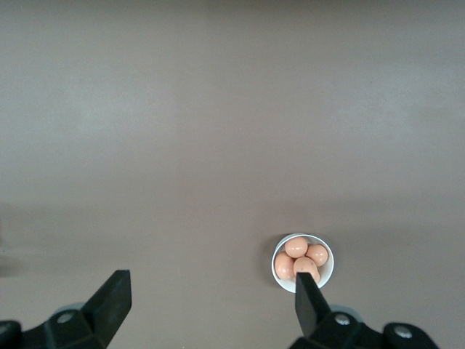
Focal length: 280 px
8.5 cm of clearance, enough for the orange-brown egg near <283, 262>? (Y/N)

Y

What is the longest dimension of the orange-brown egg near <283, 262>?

4.9 cm

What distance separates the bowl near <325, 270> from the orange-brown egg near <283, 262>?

8.6 cm

